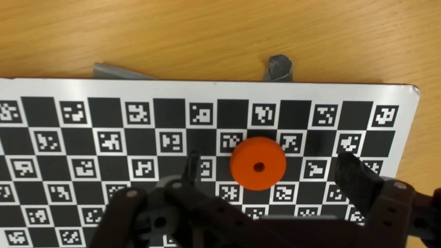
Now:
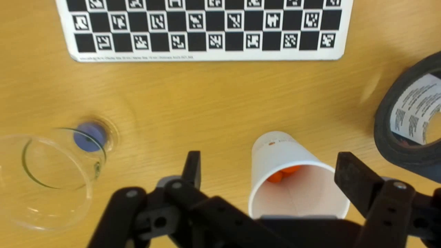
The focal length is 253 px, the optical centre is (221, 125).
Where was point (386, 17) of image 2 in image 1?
out of view
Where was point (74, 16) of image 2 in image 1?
out of view
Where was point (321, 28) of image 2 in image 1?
out of view
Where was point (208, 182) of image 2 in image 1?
out of view
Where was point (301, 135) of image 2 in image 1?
out of view
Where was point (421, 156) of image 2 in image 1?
out of view
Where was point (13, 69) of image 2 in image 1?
out of view
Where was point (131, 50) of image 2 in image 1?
out of view
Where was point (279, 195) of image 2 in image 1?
out of view
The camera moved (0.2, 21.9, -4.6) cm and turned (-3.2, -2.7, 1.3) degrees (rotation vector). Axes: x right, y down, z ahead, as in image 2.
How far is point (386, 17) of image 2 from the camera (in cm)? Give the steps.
Match in image 1: out of view, so can't triangulate
Estimated depth ≈ 26.8 cm
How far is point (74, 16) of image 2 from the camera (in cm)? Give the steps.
Match in image 1: out of view, so can't triangulate
Estimated depth ≈ 26.1 cm
